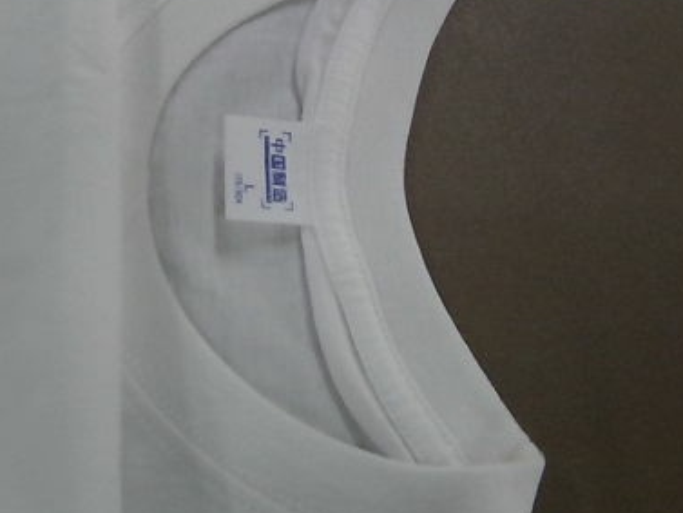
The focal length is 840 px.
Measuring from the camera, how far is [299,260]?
0.224 metres

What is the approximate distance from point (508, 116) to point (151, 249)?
110 millimetres

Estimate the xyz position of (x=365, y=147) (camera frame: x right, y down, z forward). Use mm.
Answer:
(7, -31, 237)

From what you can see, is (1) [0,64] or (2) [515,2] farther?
(2) [515,2]

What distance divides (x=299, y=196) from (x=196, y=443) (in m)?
0.070

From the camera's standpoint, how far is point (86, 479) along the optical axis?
0.198 meters

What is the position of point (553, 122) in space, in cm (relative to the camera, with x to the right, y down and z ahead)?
(6.2, -3.9, 24.6)

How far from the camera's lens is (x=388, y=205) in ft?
0.763

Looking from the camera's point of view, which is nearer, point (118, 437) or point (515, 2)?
point (118, 437)

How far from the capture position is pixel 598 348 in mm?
227

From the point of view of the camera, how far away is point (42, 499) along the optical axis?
0.196 metres

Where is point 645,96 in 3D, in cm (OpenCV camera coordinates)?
(9.1, -4.8, 25.2)

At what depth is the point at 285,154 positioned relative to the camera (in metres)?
0.232

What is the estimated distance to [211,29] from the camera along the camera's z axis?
0.797 ft

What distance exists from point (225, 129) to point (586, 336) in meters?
0.112

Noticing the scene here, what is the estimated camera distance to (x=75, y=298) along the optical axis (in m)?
0.210

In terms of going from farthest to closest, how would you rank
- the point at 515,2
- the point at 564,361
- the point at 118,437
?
the point at 515,2, the point at 564,361, the point at 118,437

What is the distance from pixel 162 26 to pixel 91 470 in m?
0.125

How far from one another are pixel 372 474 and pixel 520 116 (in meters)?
0.110

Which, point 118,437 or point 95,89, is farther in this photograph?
point 95,89

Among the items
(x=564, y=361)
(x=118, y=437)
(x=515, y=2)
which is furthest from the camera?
(x=515, y=2)

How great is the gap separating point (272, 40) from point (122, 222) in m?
0.071

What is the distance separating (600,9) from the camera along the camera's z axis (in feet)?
0.854
